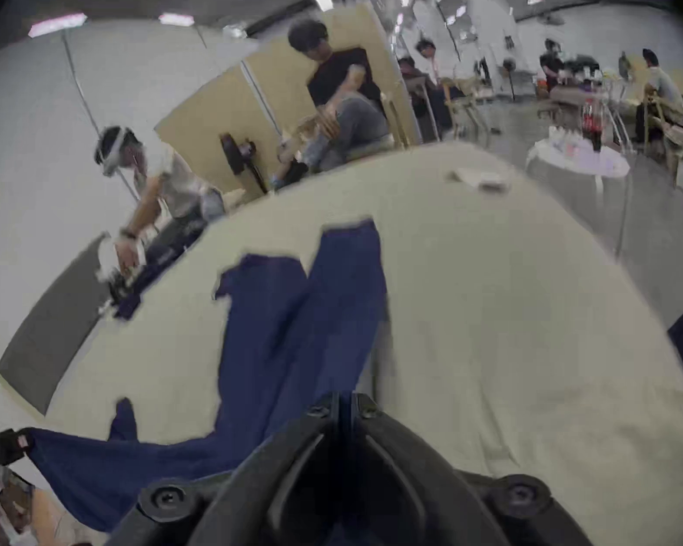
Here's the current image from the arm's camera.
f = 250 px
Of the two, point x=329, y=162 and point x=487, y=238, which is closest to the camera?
Going with point x=487, y=238.

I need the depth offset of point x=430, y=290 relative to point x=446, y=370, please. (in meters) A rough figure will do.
0.08 m more distance.

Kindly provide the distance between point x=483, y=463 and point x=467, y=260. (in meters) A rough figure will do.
0.22 m or so.

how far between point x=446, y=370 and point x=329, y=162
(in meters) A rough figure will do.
Somewhere around 1.12 m.

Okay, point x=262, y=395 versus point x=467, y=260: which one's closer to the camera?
That's point x=262, y=395.

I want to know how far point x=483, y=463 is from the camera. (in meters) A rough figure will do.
0.12 m, roughly.

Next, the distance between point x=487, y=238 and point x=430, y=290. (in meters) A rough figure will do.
Just about 0.12 m.

